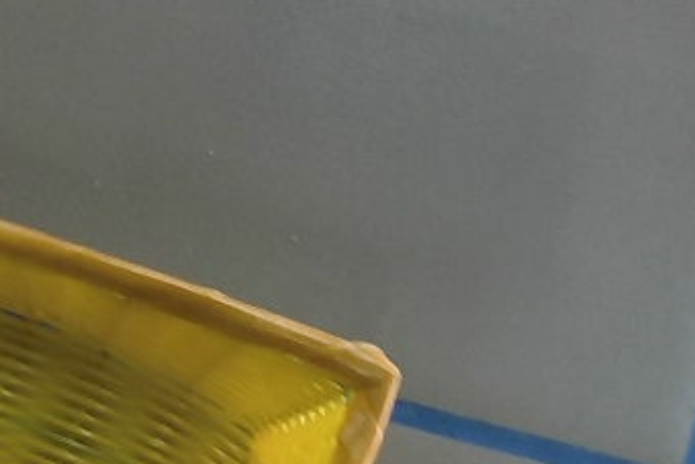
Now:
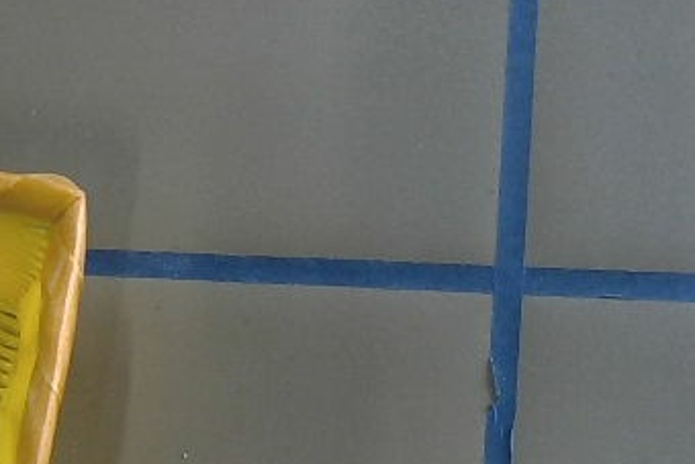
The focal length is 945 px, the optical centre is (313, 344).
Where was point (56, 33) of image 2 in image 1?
[327, 162]
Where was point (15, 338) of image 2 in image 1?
[243, 451]
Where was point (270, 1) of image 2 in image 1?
[534, 185]
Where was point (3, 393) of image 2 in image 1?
out of view
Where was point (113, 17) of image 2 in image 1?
[385, 161]
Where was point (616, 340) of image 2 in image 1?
out of view
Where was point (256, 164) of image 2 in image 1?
[490, 333]
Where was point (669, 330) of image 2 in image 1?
out of view
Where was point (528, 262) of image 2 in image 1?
out of view
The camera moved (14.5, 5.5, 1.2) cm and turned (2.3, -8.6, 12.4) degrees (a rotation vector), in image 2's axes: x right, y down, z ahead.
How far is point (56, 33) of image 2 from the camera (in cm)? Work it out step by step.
Match in image 1: (327, 162)
Lens distortion: small
Corrected for the turn = (327, 162) rotated by (-2.3, 8.6, -12.4) degrees = (433, 185)
Shift in x = 433 - 56 = 377 px
Pixels from centre = 433 - 313 = 120 px
Depth = (focal length × move right - pixels from centre × move ahead) / shift = (945 × 14.5 - 120 × 1.2) / 377 = (13702.5 - 144) / 377 = 13558.5 / 377 = 36.0 cm
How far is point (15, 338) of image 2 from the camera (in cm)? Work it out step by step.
Match in image 1: (243, 451)
Lens distortion: small
Corrected for the turn = (243, 451) rotated by (-2.3, 8.6, -12.4) degrees = (413, 487)
Shift in x = 413 - 15 = 398 px
Pixels from centre = 413 - 313 = 100 px
Depth = (focal length × move right - pixels from centre × move ahead) / shift = (945 × 14.5 - 100 × 1.2) / 398 = (13702.5 - 120) / 398 = 13582.5 / 398 = 34.1 cm
